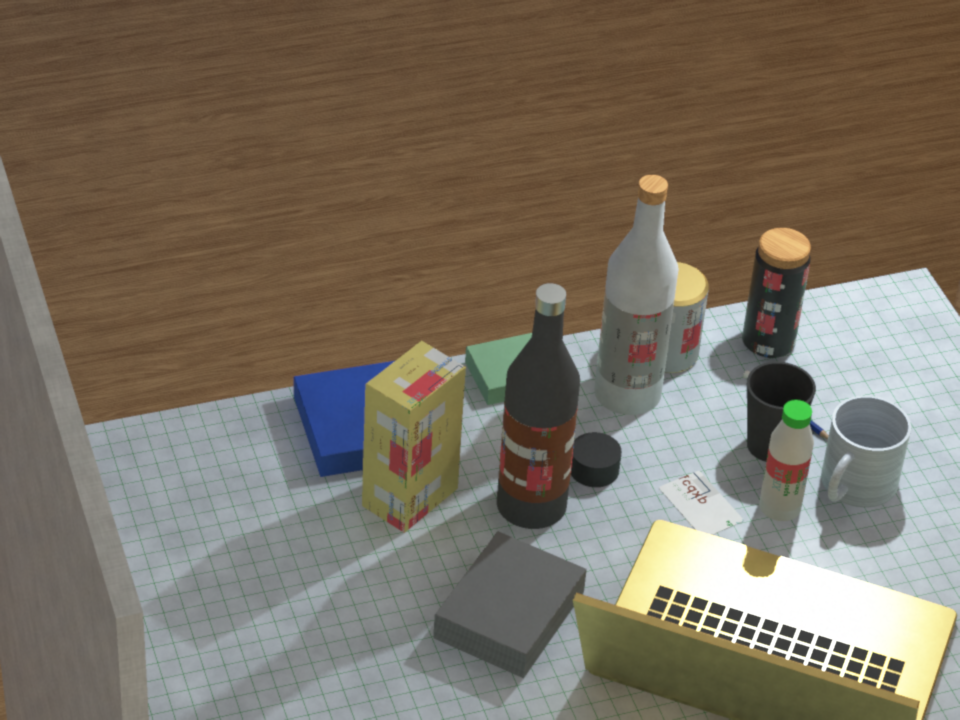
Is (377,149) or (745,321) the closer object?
(745,321)

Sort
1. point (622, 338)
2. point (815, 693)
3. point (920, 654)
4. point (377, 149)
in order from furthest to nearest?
1. point (377, 149)
2. point (622, 338)
3. point (920, 654)
4. point (815, 693)

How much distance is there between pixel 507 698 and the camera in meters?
2.618

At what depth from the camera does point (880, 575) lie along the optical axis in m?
2.767

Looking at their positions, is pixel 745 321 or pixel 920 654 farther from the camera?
pixel 745 321

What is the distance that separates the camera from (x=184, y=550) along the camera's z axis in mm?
2743

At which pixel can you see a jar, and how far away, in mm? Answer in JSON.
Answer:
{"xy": [776, 292], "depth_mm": 2933}

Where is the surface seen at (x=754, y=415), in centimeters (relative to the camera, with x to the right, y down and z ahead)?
(29.7, 6.0, 284.2)

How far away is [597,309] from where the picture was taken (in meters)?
4.324

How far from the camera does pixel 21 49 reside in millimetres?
4765

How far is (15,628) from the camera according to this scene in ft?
9.165

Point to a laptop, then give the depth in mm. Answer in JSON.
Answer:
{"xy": [767, 621], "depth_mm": 2694}

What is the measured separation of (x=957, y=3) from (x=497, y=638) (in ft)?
8.972

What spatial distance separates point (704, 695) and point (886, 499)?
1.274 ft

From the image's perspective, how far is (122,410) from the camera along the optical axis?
4092 millimetres

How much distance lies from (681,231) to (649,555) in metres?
1.786

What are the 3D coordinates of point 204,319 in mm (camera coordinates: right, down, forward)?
(-447, -66, 4257)

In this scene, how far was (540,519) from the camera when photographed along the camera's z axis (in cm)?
278.2

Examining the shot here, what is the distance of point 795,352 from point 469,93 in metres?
1.824
